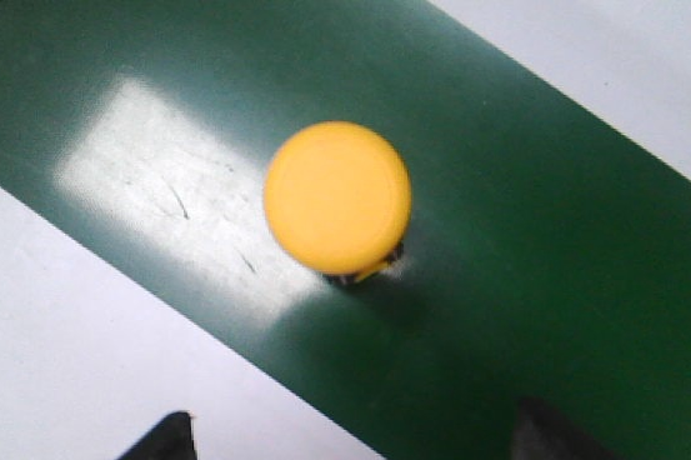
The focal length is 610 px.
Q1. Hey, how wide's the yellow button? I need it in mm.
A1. 28 mm

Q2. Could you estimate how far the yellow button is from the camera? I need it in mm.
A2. 115 mm

